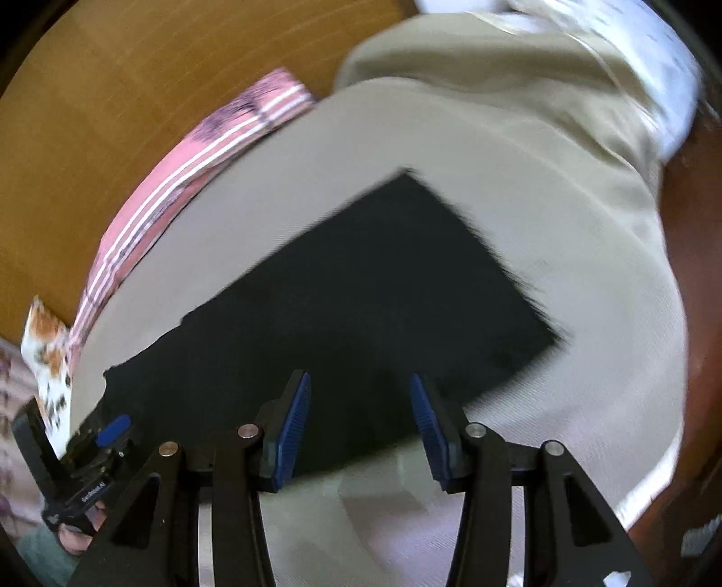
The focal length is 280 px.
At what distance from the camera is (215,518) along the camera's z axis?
4.3 centimetres

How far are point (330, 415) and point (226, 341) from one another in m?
0.123

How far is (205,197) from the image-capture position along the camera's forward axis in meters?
0.399

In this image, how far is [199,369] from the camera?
0.220m

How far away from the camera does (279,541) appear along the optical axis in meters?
0.122

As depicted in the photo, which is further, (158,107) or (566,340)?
(158,107)

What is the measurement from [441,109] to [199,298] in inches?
13.46

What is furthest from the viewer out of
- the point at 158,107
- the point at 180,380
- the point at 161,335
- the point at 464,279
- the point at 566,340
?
the point at 158,107

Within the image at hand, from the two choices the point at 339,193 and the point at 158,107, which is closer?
the point at 339,193

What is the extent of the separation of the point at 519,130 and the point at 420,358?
0.342 metres

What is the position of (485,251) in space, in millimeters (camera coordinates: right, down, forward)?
(76, -33, 153)

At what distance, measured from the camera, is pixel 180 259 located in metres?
0.338

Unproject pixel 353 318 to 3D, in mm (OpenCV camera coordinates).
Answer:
(-3, 7, 169)

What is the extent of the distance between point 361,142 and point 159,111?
494mm

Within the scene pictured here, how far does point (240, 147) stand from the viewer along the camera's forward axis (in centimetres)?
38.4

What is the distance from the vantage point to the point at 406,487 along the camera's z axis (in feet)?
0.377

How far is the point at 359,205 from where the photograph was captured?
0.217 meters
